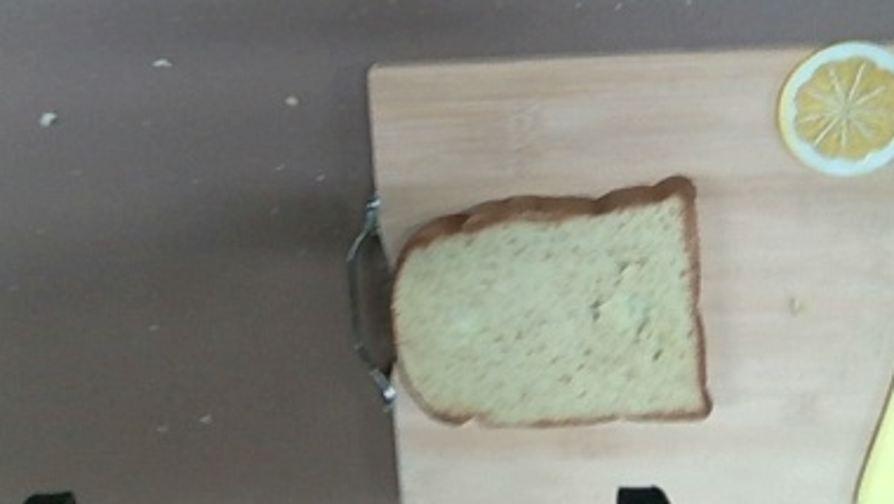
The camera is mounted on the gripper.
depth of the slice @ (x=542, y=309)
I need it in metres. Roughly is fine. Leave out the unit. 0.41
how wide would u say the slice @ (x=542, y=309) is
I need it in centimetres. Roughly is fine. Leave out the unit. 14
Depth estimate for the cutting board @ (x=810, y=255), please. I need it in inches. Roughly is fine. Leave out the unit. 16
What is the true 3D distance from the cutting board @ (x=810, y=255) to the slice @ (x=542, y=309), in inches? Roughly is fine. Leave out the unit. 5
